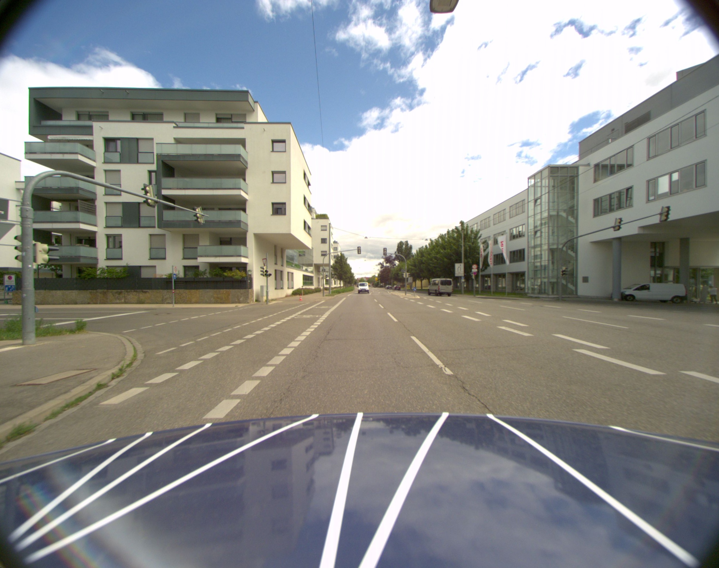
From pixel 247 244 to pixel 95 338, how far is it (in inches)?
675

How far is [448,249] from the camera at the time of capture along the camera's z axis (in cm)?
4324

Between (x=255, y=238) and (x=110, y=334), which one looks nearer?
(x=110, y=334)

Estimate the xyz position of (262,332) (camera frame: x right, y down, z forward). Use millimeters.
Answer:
(-3543, 1648, 9082)

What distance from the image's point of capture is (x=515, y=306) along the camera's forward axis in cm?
1513

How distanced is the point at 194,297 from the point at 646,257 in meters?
45.7

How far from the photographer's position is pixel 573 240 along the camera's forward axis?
27.5 metres

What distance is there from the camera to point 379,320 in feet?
33.4

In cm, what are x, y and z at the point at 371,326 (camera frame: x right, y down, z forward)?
(40, 155, 986)

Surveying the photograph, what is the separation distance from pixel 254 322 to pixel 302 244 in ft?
62.4

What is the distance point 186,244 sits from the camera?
2286 cm

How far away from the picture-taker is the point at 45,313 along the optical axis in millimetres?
16156

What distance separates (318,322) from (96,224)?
25.2 meters

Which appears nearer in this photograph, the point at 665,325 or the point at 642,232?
the point at 665,325

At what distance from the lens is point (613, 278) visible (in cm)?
2516

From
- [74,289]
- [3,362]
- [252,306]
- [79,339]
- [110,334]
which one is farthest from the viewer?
[74,289]

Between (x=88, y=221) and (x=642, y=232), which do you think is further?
(x=642, y=232)

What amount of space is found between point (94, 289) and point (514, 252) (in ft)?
172

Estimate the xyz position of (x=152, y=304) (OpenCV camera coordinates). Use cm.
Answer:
(-1788, 153, 2164)

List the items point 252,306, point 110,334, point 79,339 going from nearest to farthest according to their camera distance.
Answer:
point 79,339
point 110,334
point 252,306

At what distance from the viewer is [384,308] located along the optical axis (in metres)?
14.6

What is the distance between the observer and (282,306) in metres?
19.4

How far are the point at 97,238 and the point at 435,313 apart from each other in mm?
31415
